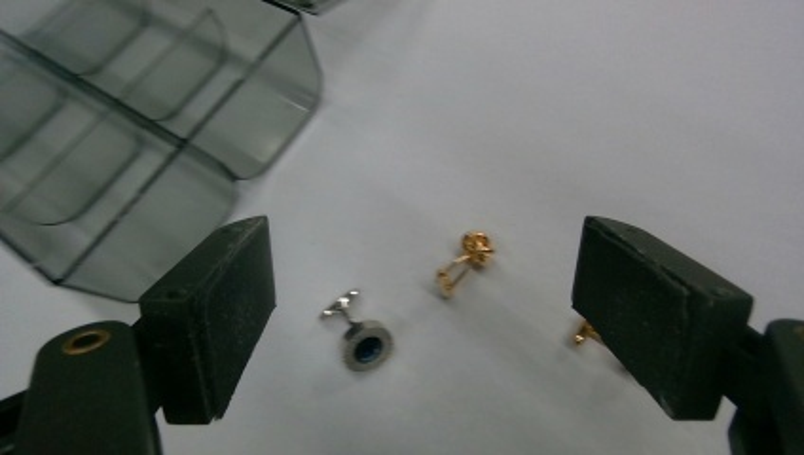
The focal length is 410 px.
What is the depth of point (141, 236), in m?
0.173
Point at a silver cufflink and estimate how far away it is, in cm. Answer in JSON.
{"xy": [366, 338], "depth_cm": 14.5}
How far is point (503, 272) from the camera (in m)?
0.155
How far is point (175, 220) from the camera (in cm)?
17.4
